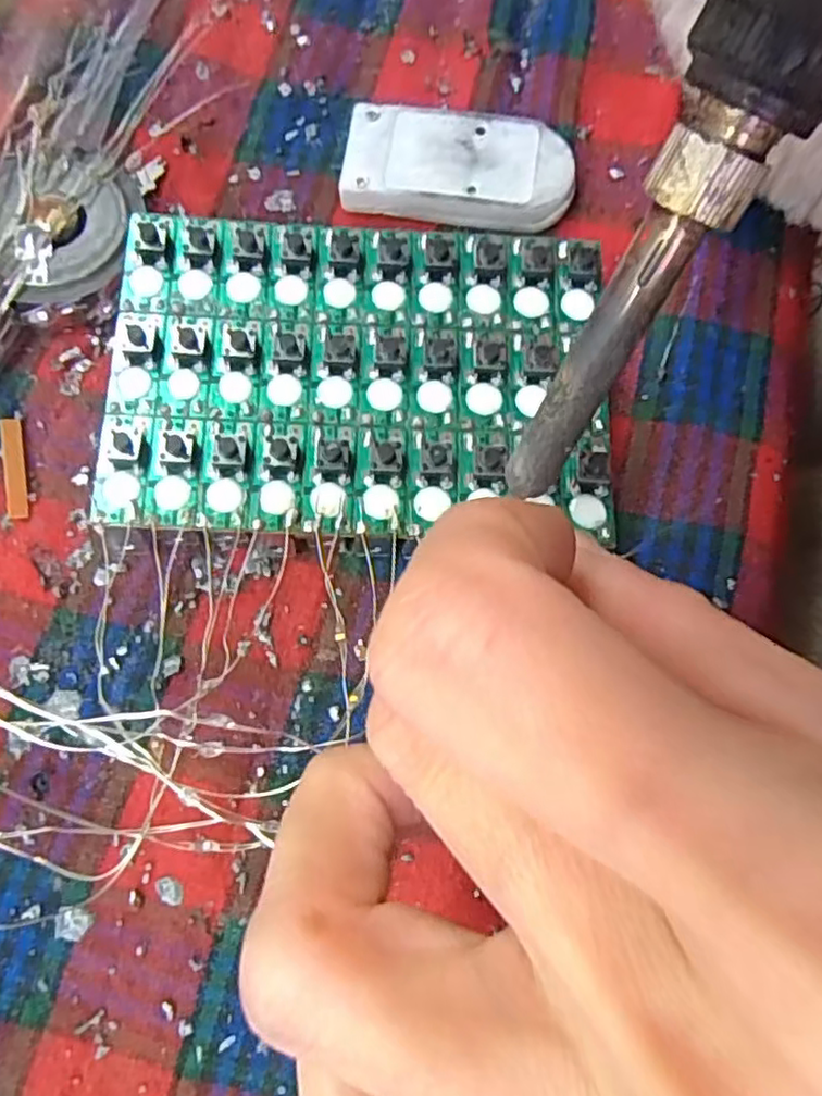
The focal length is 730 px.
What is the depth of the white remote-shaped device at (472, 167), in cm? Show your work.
Endpoints: (342, 157), (576, 182)
True size ≈ 5.3 cm
Apparent size = √((576 - 342)² + (182 - 157)²) = 235 px
Depth = focal length × true size / apparent size = 730 × 5.3 / 235 = 16.5 cm
